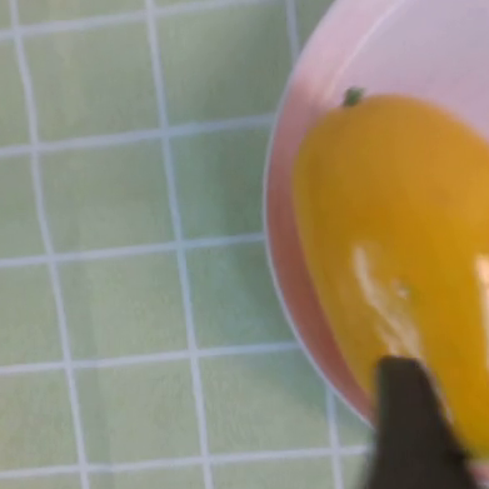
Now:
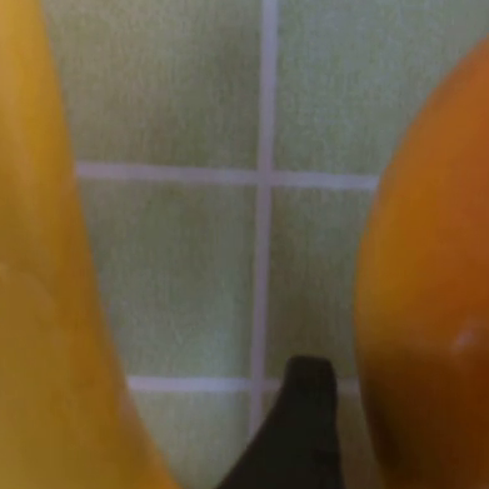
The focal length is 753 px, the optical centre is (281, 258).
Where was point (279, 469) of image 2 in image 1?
on the gripper
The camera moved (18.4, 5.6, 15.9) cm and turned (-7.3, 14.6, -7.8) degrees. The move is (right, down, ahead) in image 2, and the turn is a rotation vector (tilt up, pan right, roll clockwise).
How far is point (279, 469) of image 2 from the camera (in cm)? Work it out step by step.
Same point in image 1: it moves with the camera, so can't triangulate
Depth ~ 8.1 cm
